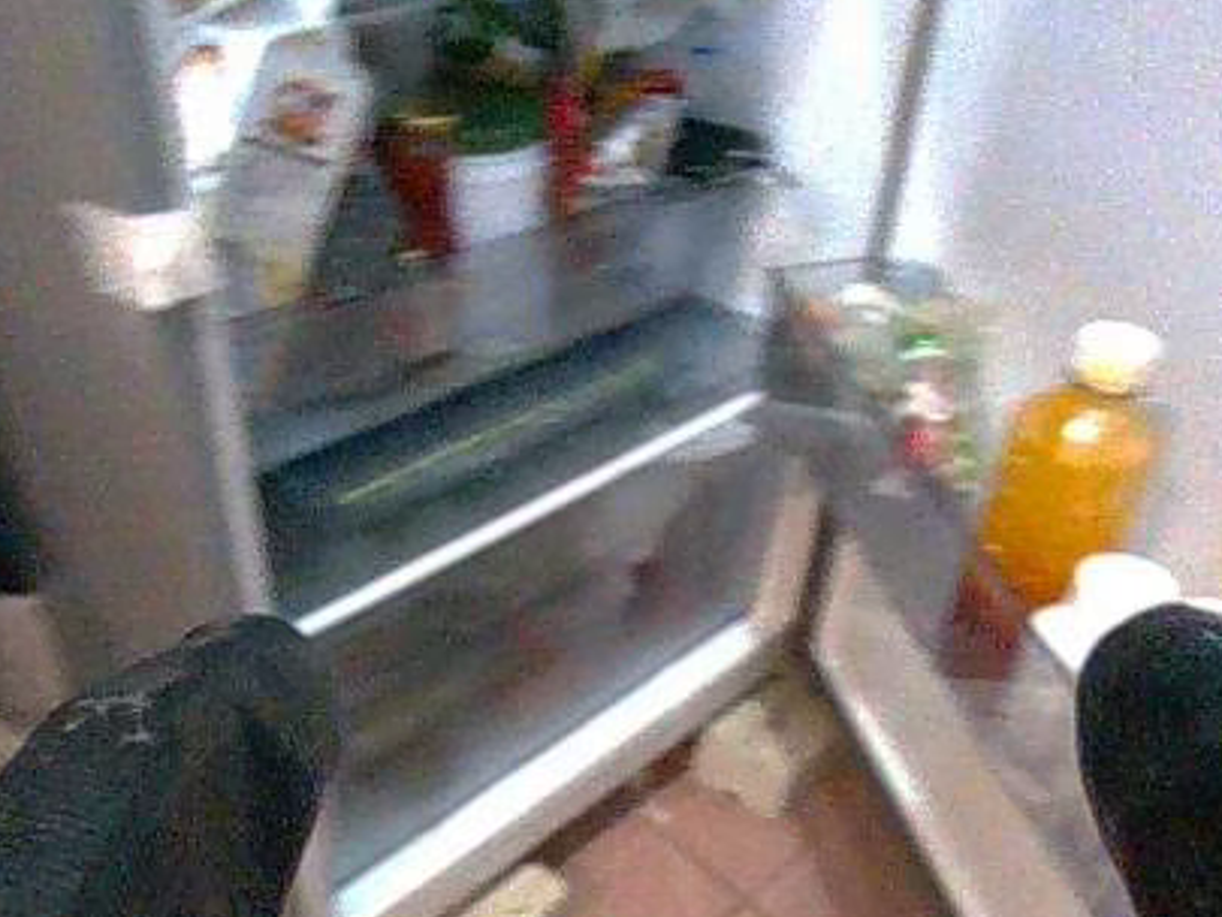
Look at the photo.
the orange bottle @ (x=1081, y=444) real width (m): 0.06
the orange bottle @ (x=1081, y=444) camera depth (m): 0.53
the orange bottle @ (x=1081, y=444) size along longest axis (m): 0.13
